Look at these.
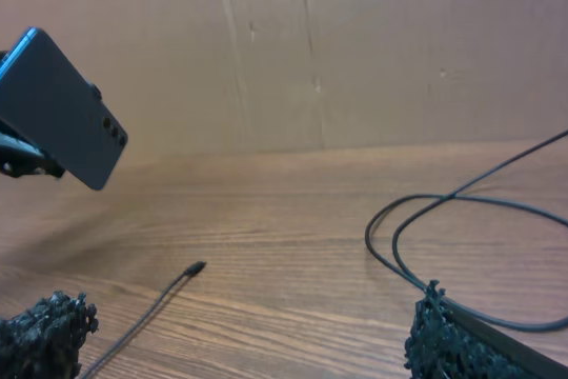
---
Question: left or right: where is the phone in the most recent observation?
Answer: Left.

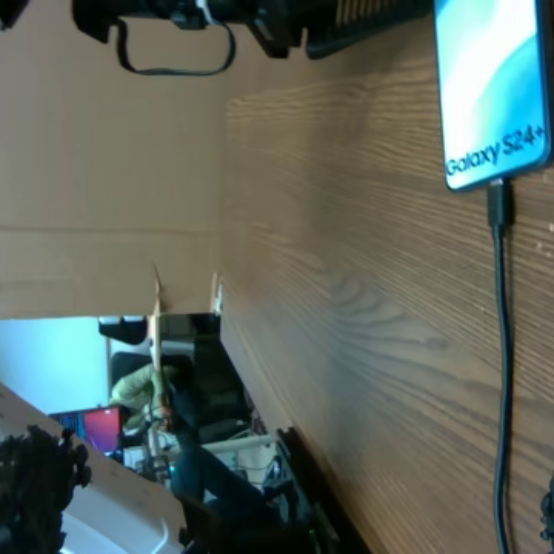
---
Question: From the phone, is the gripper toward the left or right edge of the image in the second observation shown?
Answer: Left.

